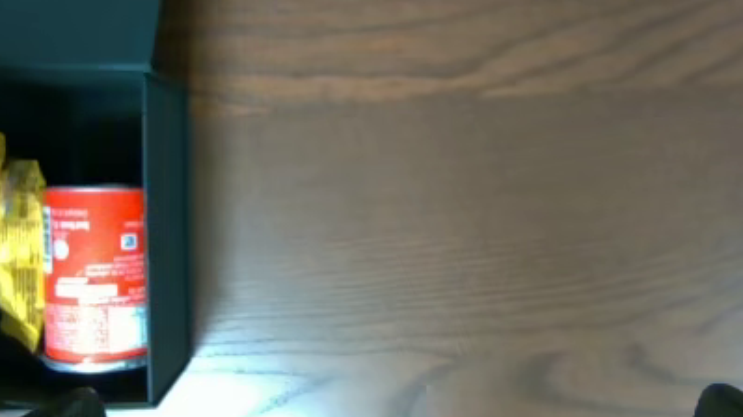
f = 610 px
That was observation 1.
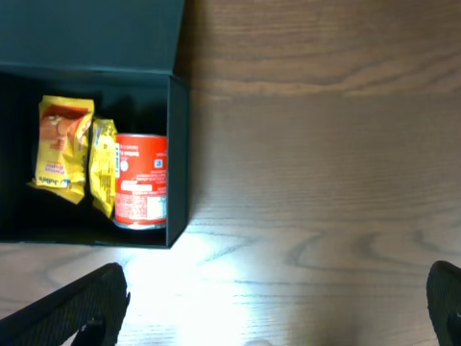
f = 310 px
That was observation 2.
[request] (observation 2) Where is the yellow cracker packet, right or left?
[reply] left
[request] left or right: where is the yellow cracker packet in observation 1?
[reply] left
